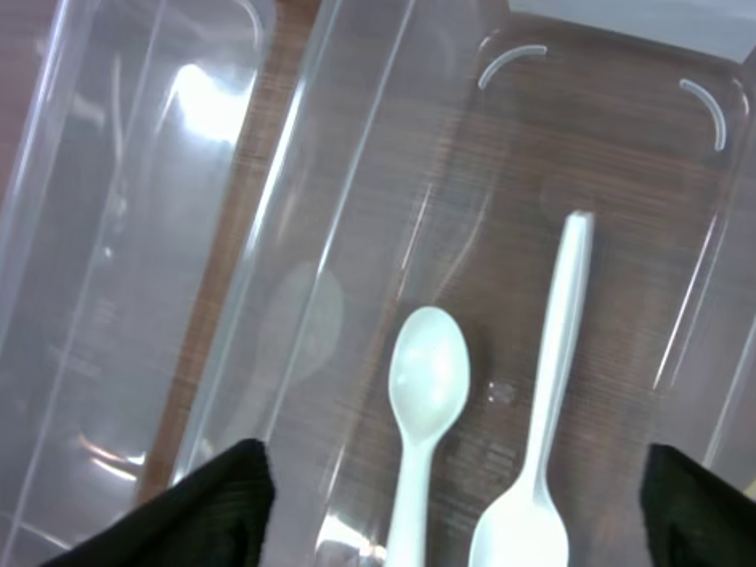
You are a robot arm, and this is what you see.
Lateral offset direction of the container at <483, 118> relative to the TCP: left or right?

The container at <483, 118>? right.

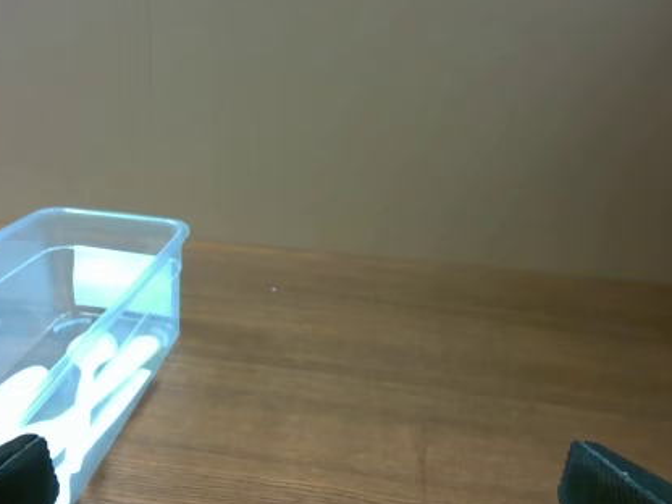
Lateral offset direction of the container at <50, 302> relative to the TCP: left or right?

The container at <50, 302>? left.

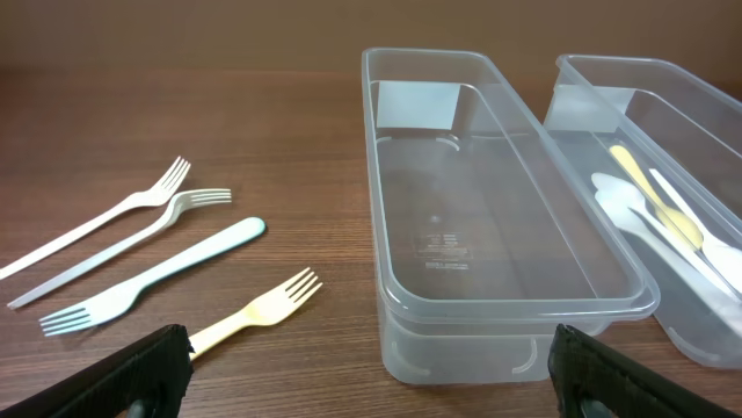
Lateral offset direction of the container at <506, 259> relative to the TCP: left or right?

The container at <506, 259>? right.

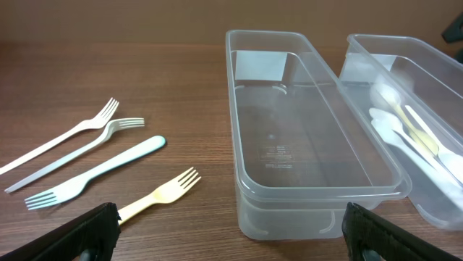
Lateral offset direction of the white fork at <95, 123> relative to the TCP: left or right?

The white fork at <95, 123>? left.

